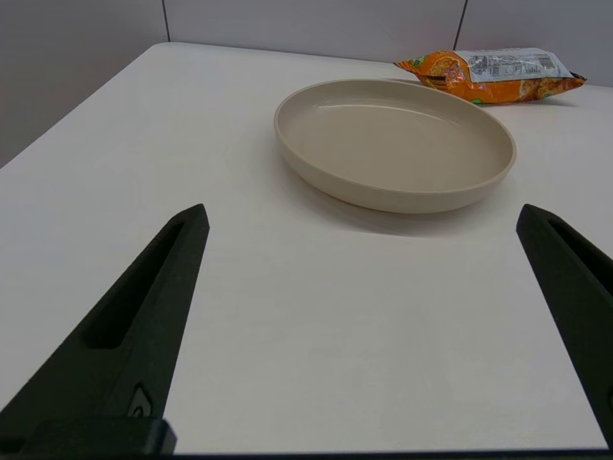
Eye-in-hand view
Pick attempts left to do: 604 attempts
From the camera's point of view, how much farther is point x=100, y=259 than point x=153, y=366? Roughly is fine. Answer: I'd say 19cm.
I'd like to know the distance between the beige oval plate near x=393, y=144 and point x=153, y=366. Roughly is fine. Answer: Approximately 34cm.
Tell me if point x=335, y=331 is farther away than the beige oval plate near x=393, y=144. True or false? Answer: False.
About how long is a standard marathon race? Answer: A standard marathon is about 42.2 kilometres long.
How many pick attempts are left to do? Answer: There are 604 attempts left to do.
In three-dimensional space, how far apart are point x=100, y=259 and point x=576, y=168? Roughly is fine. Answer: Somewhere around 41cm.
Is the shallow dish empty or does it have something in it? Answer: The dish is empty.
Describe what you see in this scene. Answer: A shallow beige dish sits on a white tabletop, with a shiny orange packet lying behind it near a grey wall. Two dark gripper fingers reach in from the left and right edges of the view.
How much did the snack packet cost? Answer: Can't tell from the photo.
